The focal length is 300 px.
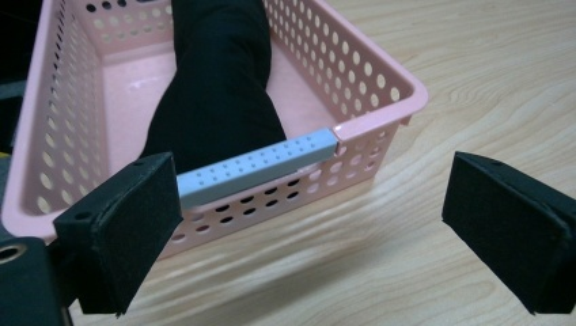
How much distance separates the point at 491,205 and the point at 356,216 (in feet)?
0.44

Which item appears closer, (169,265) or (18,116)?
(169,265)

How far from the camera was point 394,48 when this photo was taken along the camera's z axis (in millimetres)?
347

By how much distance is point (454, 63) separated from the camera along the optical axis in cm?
32.7

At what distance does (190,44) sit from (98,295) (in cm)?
21.1

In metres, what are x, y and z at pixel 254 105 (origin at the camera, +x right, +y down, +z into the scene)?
(-0.024, -0.041, 0.210)

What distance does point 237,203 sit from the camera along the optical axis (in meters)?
0.17

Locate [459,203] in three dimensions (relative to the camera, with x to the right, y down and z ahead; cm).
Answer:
(5.3, 1.2, 9.0)

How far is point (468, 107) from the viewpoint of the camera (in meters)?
0.28

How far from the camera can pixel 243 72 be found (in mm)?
221

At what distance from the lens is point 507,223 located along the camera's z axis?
7.2 cm

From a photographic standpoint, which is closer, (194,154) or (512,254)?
(512,254)

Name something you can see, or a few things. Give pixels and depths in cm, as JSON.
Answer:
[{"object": "grey perforated strip", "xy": [262, 166], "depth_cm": 13.3}, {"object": "pink basket", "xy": [379, 116], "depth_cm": 15.3}]

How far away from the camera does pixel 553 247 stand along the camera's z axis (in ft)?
0.20

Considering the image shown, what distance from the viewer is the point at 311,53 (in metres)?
0.27

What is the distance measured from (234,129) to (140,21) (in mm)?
237

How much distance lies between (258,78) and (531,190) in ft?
0.75

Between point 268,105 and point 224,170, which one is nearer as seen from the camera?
point 224,170
